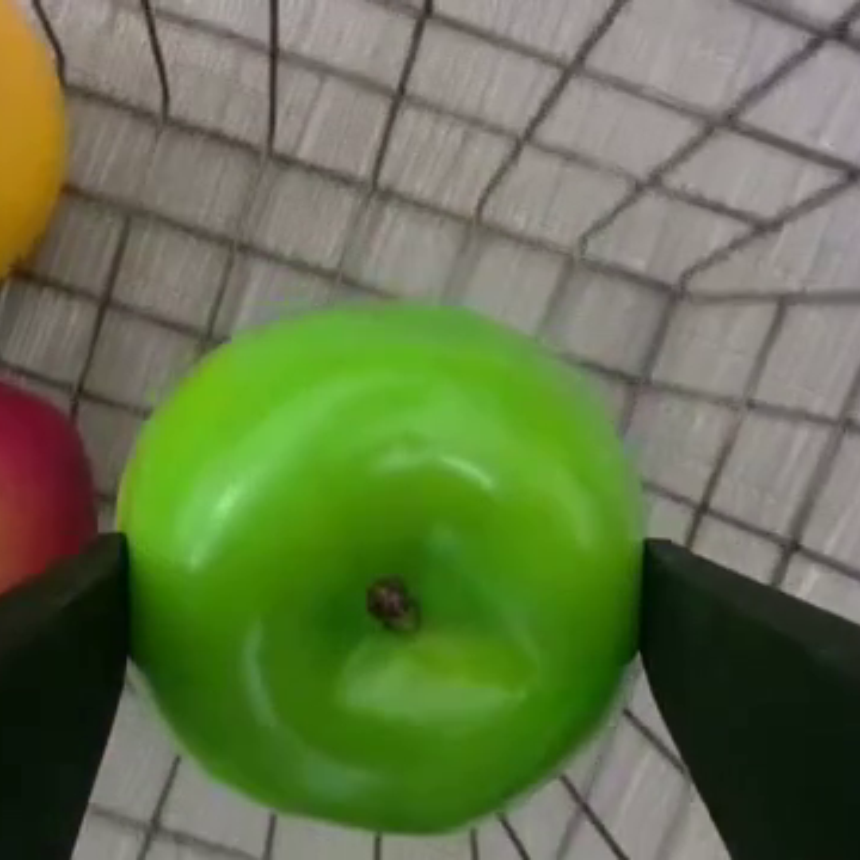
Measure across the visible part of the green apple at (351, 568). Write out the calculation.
True size ≈ 6.5 cm
Edge pixels: (132, 568), (639, 568)
Apparent size = 639 - 132 = 507 px
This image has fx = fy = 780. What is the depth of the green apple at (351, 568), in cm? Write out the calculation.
Depth = focal length * true size / apparent size = 780 * 6.5 / 507 = 10.0 cm
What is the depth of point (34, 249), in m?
0.200
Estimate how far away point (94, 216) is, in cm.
19.9
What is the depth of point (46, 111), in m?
0.163
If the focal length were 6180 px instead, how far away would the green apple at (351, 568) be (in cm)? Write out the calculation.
Depth = focal length * true size / apparent size = 6180 * 6.5 / 507 = 79.2 cm
